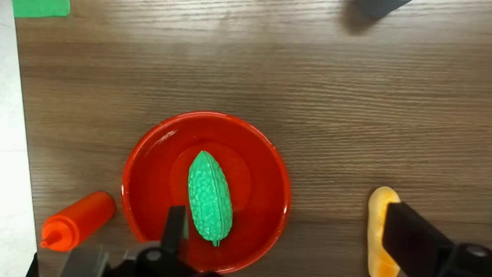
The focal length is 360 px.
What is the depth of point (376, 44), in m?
0.351
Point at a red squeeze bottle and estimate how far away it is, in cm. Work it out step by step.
Position in the image: (85, 216)
Opposite edges: (67, 207), (86, 238)
Size in pixels = √((86 − 67)² + (238 − 207)²) = 36 px
Physical size ≈ 3.4 cm
Depth = focal length × physical size ÷ size in pixels = 360 × 3.4 ÷ 36 = 34.0 cm
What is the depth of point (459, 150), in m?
0.364
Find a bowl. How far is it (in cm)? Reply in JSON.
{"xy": [263, 186], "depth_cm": 37.0}
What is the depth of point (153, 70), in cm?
37.4
